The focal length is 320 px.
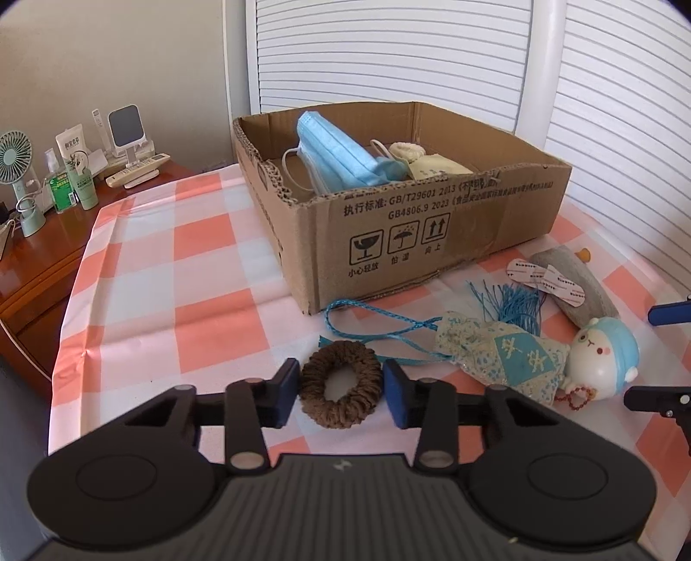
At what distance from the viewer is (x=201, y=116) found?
771mm

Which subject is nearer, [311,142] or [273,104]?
[311,142]

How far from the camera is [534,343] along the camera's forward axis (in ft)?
0.487

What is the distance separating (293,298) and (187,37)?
34.36 inches

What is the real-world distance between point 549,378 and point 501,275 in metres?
0.111

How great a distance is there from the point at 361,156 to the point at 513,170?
0.355 feet

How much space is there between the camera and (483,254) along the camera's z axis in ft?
0.765

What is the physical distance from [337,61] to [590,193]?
0.568m

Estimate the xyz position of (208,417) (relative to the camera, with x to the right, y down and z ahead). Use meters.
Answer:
(-0.041, 0.040, 0.088)

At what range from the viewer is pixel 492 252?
0.782ft

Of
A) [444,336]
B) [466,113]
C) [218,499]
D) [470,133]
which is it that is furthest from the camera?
[466,113]

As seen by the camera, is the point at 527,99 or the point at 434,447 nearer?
the point at 434,447

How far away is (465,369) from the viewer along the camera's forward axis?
0.535 feet

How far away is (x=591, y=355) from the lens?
5.20 inches

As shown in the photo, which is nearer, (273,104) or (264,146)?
(264,146)

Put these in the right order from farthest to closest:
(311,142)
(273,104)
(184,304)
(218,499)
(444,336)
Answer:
(273,104) > (311,142) > (184,304) > (444,336) > (218,499)

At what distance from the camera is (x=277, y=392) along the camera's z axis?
4.03 inches

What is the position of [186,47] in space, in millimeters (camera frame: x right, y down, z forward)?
(-417, -654, 607)

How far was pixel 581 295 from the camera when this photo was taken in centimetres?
19.5

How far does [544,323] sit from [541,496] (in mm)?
185

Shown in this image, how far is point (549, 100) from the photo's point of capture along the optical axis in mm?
332

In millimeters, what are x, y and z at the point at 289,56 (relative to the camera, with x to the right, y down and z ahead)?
(-131, -589, 649)

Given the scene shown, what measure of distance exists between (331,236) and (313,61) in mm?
690
